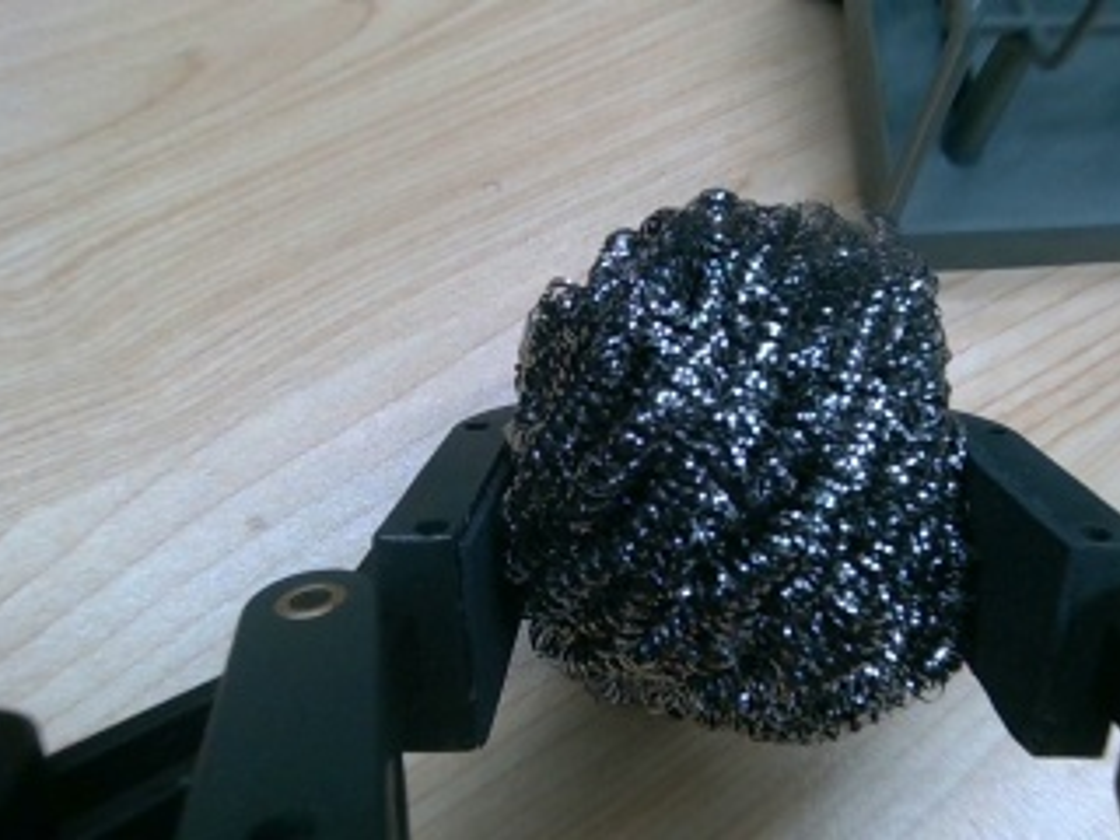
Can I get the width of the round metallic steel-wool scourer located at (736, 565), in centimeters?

5 centimeters

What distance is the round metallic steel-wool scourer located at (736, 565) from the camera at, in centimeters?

7 centimeters

